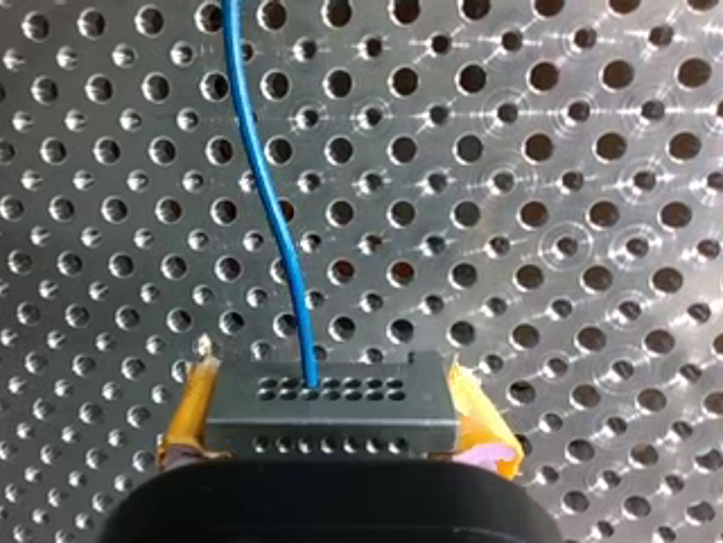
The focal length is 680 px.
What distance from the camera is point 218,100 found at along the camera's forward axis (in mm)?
218

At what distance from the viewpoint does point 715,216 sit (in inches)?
8.17

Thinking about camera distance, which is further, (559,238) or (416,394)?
(559,238)

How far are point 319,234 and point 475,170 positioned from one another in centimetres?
5.4

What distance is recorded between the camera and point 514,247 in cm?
21.8

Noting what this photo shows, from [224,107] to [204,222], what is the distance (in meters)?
0.039

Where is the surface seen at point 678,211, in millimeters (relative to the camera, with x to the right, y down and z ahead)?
(94, -18, 209)

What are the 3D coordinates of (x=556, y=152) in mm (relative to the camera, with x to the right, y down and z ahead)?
(58, -35, 209)

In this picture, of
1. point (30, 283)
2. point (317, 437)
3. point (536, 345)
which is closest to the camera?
point (317, 437)

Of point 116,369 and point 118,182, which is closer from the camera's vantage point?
point 118,182

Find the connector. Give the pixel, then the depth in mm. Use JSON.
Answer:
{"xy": [330, 408], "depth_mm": 120}

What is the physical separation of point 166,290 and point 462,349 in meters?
0.106

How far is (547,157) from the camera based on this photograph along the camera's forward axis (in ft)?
0.690

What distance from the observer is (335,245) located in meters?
0.226

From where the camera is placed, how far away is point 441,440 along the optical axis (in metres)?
0.118

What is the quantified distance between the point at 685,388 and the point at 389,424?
0.145 meters

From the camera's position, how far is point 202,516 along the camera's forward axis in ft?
0.257

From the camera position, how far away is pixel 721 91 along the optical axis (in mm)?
198
